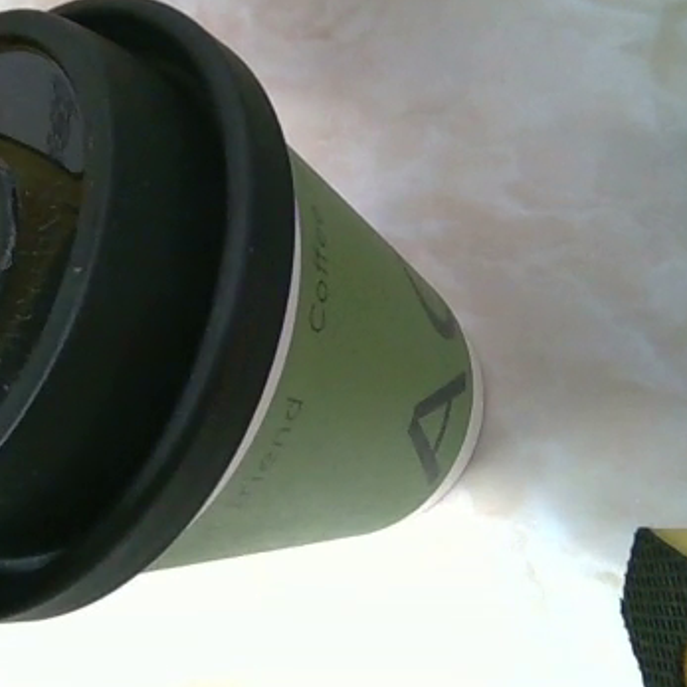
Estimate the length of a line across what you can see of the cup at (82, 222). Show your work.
Real size ~ 7.9 cm
Opposite edges: (27, 11), (172, 565)
Size in pixels = sqrt((172 - 27)**2 + (565 - 11)**2) = 573 px
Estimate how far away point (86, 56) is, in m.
0.099
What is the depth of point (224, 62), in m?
0.102
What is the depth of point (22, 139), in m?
0.107
